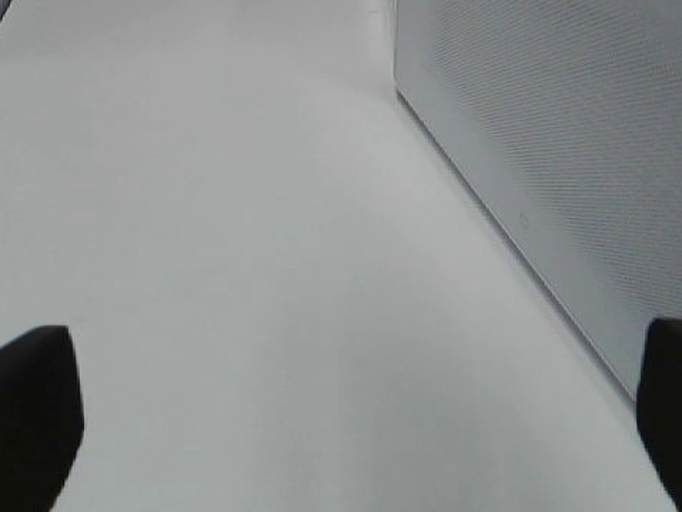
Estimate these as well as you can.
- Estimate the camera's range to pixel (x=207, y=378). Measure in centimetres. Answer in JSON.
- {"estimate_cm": 39.2}
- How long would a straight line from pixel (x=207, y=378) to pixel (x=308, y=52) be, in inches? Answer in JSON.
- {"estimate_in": 11.6}
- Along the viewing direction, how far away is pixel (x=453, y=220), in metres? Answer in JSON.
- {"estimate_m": 0.451}
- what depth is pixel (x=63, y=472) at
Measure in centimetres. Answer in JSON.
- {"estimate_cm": 12.0}
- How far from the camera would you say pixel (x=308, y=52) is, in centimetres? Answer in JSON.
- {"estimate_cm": 56.5}
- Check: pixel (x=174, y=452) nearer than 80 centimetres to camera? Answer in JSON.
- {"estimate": true}
